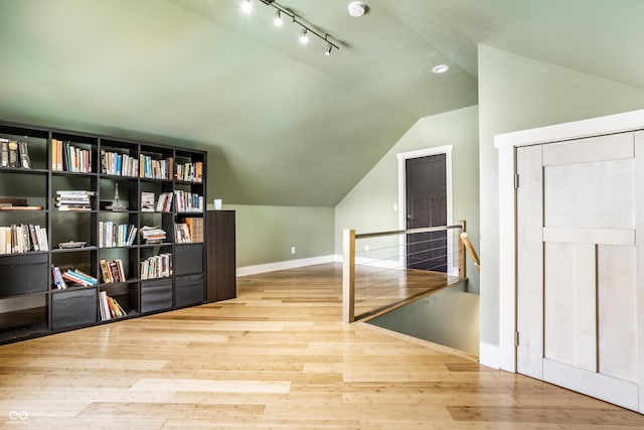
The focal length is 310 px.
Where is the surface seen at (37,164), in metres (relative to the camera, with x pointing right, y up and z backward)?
(-2.75, 0.49, -2.98)

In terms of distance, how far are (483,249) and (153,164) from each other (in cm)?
328

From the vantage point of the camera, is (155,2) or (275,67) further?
(275,67)

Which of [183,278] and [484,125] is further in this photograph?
[183,278]

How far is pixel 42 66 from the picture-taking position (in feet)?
8.09

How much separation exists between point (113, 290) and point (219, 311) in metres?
1.30

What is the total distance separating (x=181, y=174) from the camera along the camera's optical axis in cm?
354

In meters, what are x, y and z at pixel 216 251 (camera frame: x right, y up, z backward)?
(-1.28, -0.44, -3.76)

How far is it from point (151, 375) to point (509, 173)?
9.12 feet

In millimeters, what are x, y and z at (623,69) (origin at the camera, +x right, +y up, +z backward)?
(1536, 738, -1570)

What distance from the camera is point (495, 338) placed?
2.21 meters

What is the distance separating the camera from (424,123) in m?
5.30

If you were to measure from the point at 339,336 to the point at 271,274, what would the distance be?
2.83 meters

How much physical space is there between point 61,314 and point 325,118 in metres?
3.62

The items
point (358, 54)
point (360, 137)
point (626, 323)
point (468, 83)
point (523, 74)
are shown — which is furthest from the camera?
point (360, 137)

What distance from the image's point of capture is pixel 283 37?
289 centimetres

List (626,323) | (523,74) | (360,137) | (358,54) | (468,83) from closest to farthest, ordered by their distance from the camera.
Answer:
1. (626,323)
2. (523,74)
3. (358,54)
4. (468,83)
5. (360,137)

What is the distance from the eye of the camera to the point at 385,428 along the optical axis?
1542 mm

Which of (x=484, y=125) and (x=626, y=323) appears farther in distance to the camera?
(x=484, y=125)

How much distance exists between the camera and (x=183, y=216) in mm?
3809

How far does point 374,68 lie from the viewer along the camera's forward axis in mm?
3490

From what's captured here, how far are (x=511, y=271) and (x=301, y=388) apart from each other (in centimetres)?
161

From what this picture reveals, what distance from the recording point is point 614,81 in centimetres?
171
